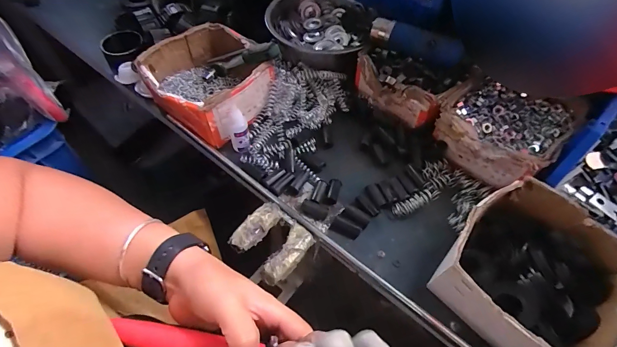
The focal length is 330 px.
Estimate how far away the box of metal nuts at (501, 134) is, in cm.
43.9
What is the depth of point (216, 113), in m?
0.444
